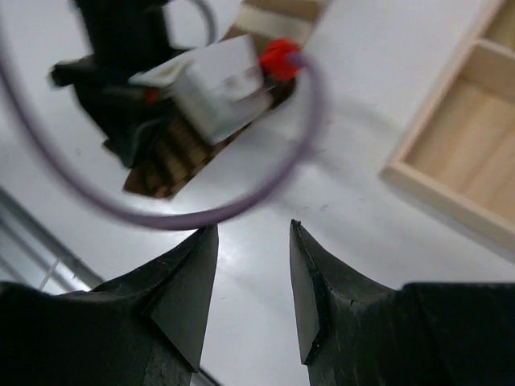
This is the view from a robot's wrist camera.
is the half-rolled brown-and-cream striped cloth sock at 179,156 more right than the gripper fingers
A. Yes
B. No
B.
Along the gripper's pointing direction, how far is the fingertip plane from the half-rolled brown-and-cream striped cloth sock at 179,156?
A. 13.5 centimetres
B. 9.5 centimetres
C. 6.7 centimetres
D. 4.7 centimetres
A.
